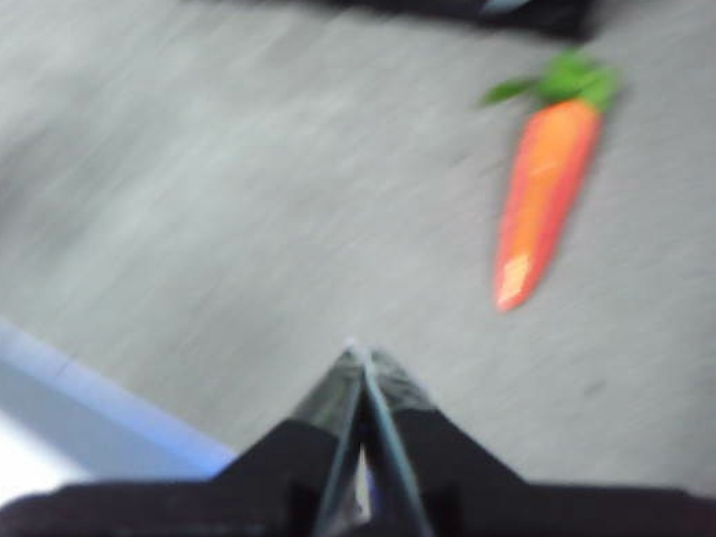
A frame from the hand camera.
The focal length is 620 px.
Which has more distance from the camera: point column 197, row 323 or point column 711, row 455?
point column 197, row 323
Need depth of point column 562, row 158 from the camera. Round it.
38 cm
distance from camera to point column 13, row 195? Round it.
54 cm
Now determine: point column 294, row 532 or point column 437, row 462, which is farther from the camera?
point column 437, row 462
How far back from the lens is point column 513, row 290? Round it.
37 cm
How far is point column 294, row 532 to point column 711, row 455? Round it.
32 cm
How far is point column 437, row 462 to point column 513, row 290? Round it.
29 cm
